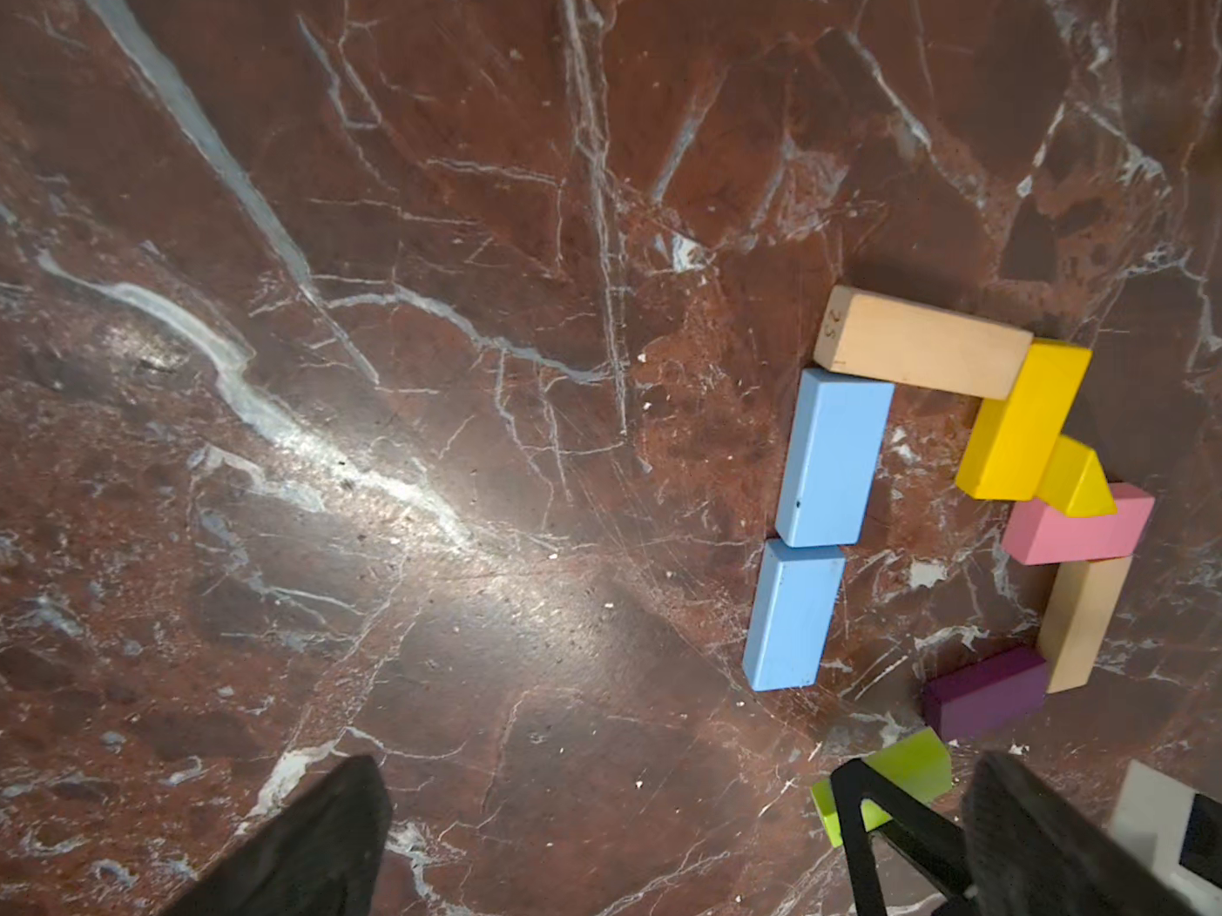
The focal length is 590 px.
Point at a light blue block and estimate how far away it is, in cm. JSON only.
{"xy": [828, 464], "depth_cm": 20.8}
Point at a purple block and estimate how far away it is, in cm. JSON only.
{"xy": [973, 700], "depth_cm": 28.4}
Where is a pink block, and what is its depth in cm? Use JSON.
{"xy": [1049, 536], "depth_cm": 25.0}
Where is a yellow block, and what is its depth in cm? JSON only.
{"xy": [1020, 424], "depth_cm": 22.3}
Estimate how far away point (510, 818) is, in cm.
25.8
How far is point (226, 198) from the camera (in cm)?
14.7
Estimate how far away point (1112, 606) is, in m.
0.283
